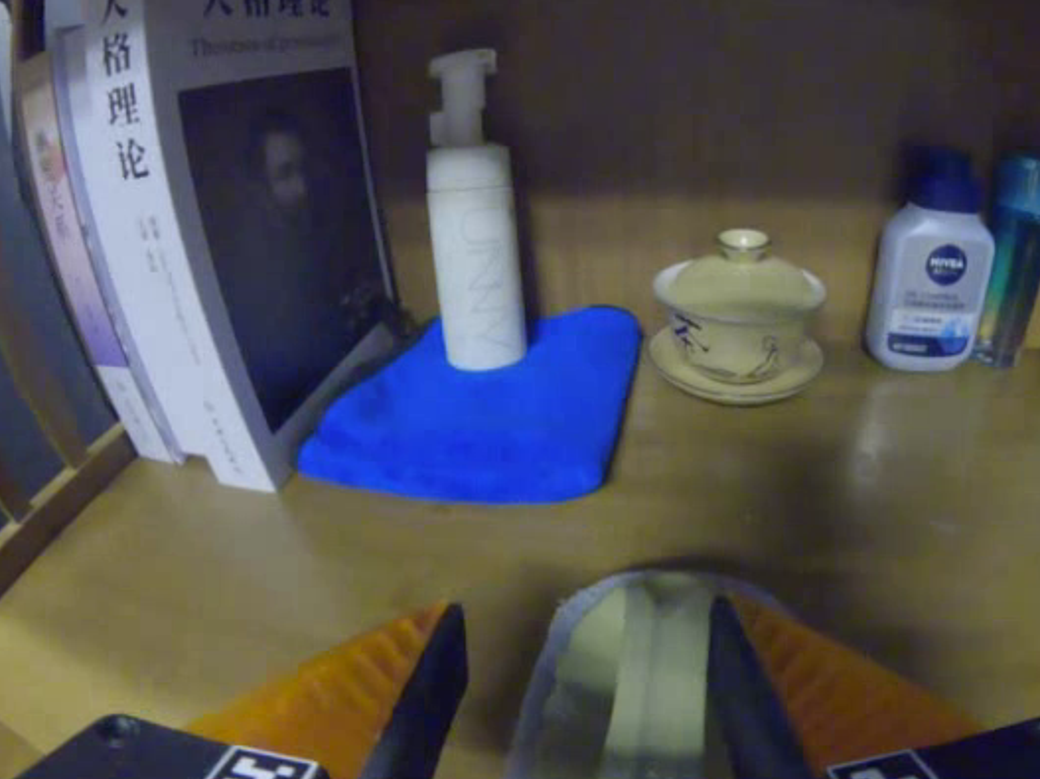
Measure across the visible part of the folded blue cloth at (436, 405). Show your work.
True span ≈ 12.8 cm
Opposite edges: (332, 405), (624, 405)
Apparent span = 624 - 332 = 292 px
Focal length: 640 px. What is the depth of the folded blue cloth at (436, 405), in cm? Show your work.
Distance = focal length · true span / apparent span = 640 · 12.8 / 292 = 28.1 cm
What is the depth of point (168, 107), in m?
0.167
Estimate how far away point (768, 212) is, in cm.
31.3
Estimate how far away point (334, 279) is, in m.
0.302
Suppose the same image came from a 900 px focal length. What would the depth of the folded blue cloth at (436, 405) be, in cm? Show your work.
Distance = focal length · true span / apparent span = 900 · 12.8 / 292 = 39.5 cm
